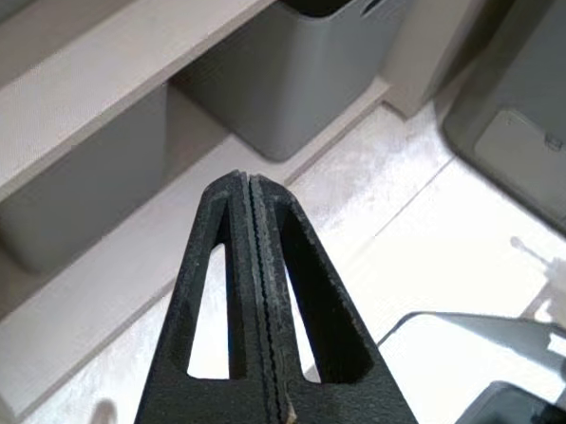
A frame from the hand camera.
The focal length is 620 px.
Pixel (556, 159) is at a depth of 899 mm.
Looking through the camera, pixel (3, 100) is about 442 mm away.
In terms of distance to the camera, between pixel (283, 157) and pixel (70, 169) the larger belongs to pixel (283, 157).
